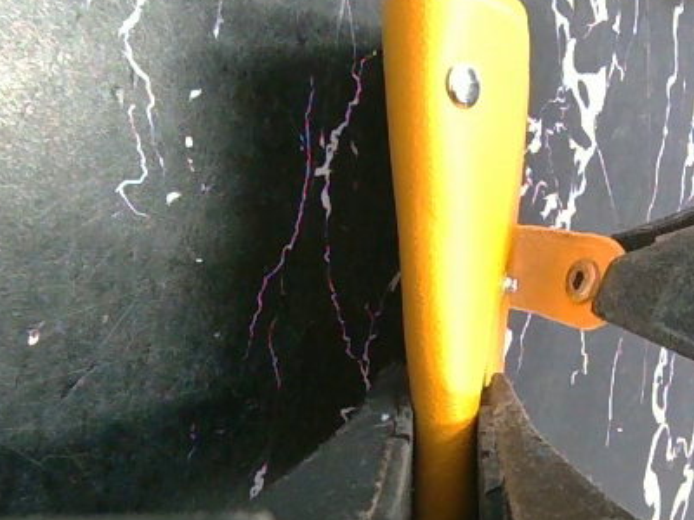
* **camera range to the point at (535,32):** 19.2 centimeters
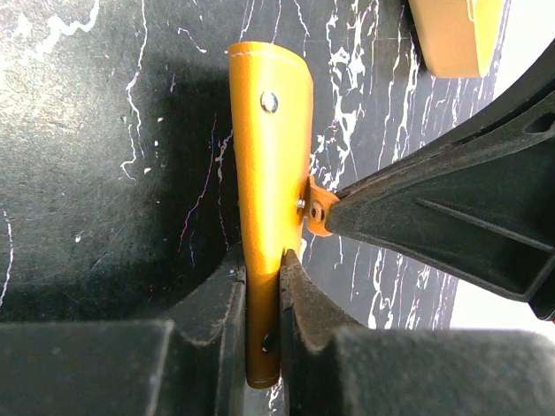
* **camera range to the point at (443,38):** 28.0 centimeters
